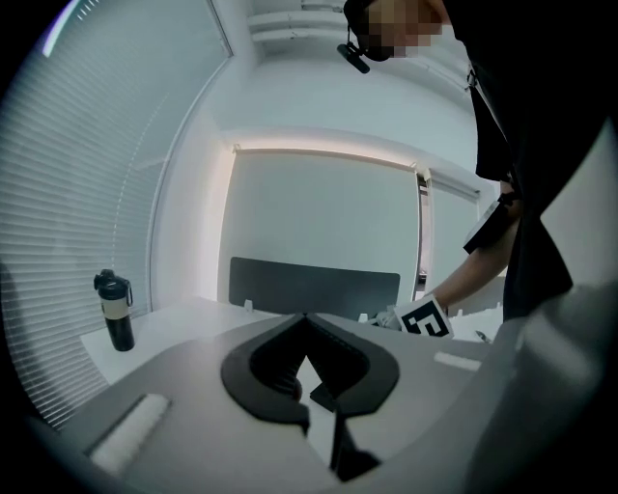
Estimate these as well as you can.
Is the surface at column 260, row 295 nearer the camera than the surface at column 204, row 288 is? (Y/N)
Y
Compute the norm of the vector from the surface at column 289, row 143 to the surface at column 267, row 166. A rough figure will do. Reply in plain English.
Looks like 8 inches.
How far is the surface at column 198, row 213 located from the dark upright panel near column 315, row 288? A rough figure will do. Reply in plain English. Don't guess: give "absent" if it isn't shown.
Looks like 29 inches.
